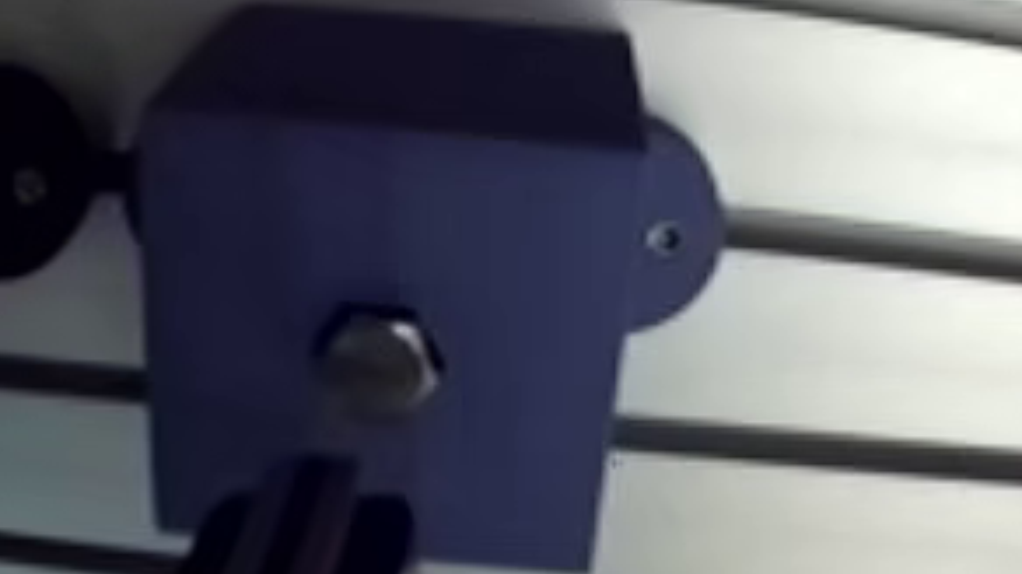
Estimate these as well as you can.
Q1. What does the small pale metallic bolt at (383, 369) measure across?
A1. around 1.8 cm

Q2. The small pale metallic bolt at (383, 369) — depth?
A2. around 20.1 cm

